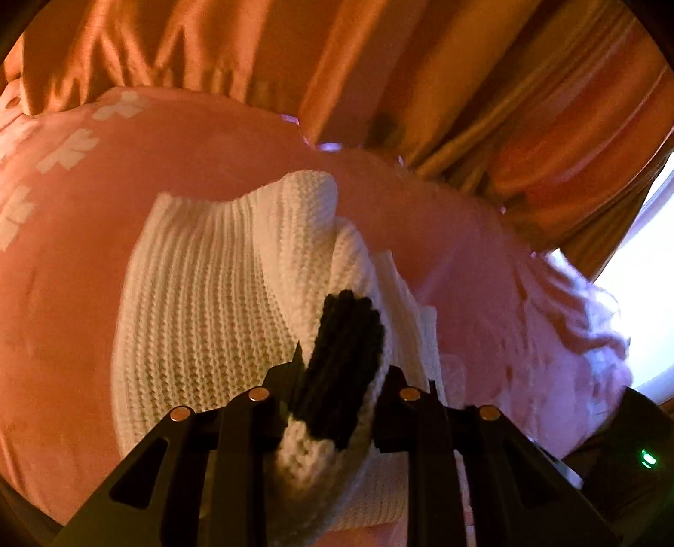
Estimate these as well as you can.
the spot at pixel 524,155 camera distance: 402 millimetres
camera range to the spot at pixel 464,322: 303 millimetres
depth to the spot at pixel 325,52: 301 millimetres
